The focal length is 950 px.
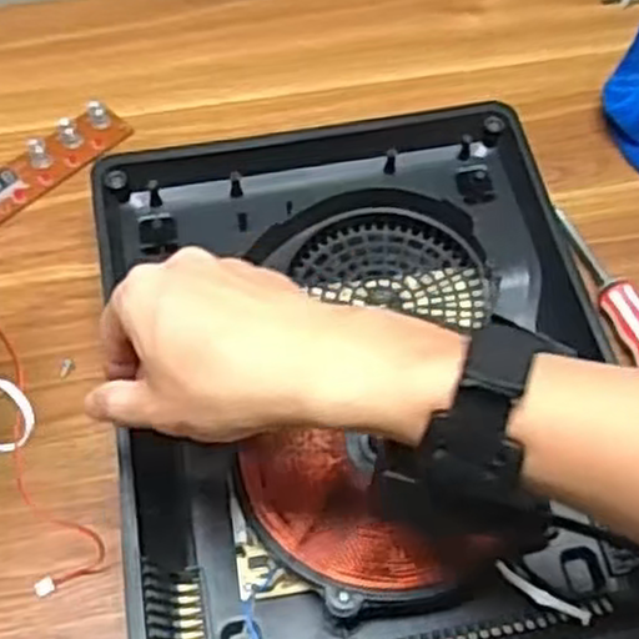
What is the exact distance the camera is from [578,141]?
2.198ft

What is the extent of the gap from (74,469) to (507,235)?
0.970 feet

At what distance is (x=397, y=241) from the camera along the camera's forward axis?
24.04 inches

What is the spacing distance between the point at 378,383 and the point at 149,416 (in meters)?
0.108

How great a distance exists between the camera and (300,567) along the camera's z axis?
1.526ft

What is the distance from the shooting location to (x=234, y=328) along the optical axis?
0.355 m

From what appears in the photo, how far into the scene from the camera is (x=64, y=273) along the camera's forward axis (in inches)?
24.04

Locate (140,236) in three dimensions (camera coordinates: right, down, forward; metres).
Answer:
(-0.110, -0.051, 0.589)

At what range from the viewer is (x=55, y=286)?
60.6cm

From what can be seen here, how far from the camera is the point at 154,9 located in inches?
29.43

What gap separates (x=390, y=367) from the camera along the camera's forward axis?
1.083 feet

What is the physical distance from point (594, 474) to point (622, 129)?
1.362 feet

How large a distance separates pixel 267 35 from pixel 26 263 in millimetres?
262

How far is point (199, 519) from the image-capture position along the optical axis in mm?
511

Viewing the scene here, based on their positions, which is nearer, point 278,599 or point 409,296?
point 278,599

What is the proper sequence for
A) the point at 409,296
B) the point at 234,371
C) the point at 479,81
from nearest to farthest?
the point at 234,371 < the point at 409,296 < the point at 479,81

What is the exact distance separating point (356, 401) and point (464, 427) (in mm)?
38

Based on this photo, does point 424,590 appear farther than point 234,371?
Yes

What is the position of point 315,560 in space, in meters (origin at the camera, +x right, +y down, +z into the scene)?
(-0.002, 0.116, 0.464)

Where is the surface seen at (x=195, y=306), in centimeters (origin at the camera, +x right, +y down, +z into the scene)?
(-4.7, -0.5, 36.5)

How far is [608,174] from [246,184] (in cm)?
25.8

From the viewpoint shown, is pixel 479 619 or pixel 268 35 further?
pixel 268 35

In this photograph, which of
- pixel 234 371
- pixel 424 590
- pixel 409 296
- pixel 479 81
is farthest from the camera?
pixel 479 81
